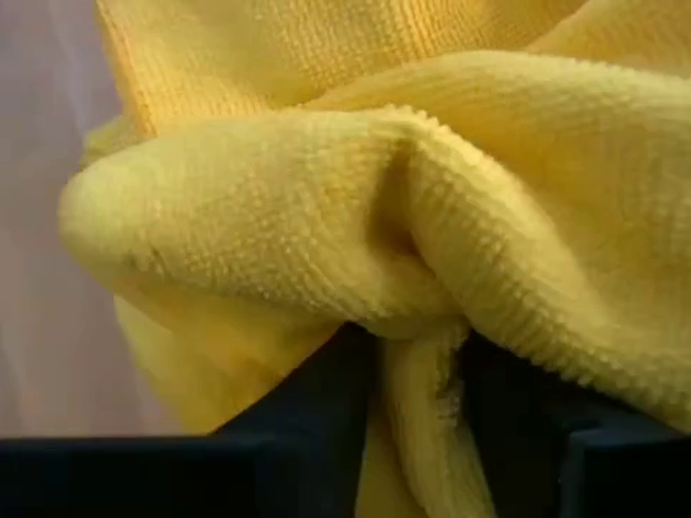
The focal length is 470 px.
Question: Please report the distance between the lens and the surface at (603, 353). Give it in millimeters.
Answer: 65 mm from the camera.

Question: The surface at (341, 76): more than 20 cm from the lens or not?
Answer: no

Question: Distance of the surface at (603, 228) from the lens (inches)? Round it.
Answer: That's 3 in.

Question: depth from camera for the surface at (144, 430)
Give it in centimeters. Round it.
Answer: About 17 cm.

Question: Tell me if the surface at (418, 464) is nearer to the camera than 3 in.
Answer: no

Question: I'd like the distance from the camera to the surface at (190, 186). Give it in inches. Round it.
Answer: The surface at (190, 186) sits about 4 in away.

